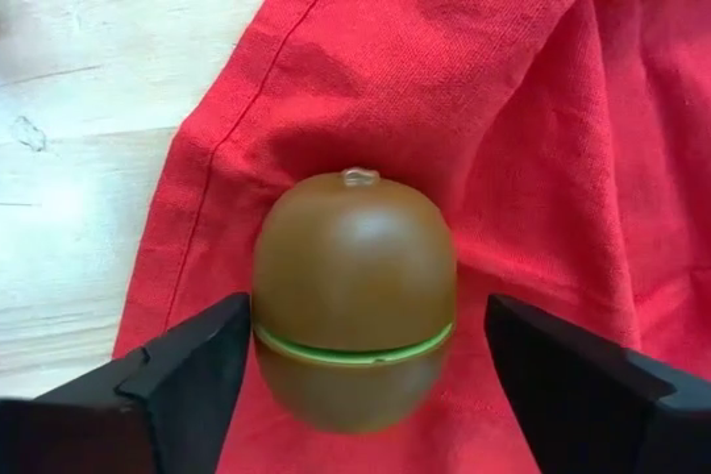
**Q: in the tool frame, how should the end effector translate to align with the red cloth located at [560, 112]? Answer in metres. Round it. Use signs: + is right and up.**
(+0.05, +0.05)

**If we only count the gripper's forward direction, how far is the red cloth from the fingertips? Answer in metres. Round it.**
0.02

**Estimate the straight-line distance from the gripper tips to the brown egg-shaped toy fruit. Answer in metres. Round it.**
0.02

